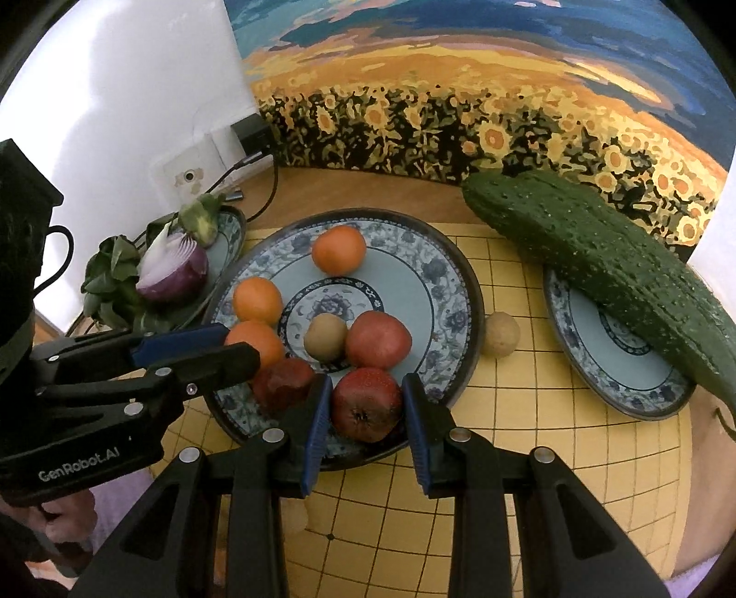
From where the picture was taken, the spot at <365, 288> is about 18 cm away.
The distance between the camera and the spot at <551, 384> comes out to 13 cm.
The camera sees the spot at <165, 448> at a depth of 14 cm.
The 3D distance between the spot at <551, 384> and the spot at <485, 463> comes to 9 cm.
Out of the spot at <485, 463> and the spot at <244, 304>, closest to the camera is the spot at <485, 463>.
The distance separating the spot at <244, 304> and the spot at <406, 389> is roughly 11 cm.
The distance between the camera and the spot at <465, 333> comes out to 14 cm.
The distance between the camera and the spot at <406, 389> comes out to 11 cm.
